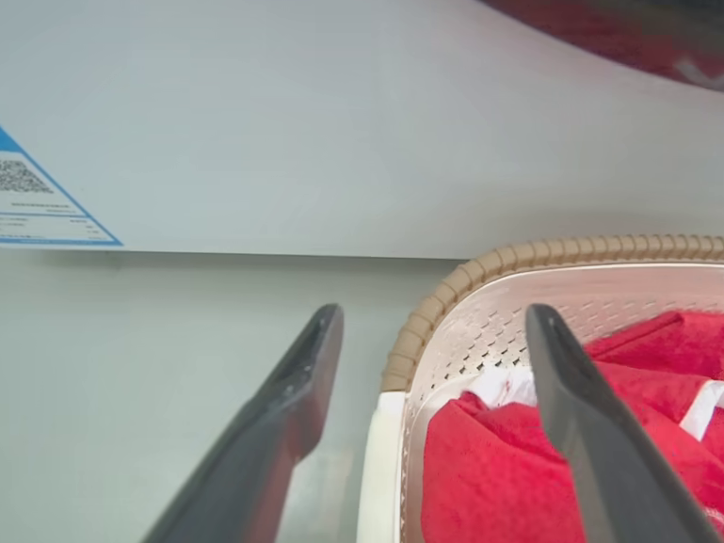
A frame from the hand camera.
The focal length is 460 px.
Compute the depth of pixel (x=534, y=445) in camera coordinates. About 21.3cm
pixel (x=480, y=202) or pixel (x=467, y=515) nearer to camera Pixel (x=467, y=515)
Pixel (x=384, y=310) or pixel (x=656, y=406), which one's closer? Pixel (x=656, y=406)
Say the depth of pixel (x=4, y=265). About 34.0cm
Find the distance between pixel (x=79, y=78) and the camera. About 18.1cm
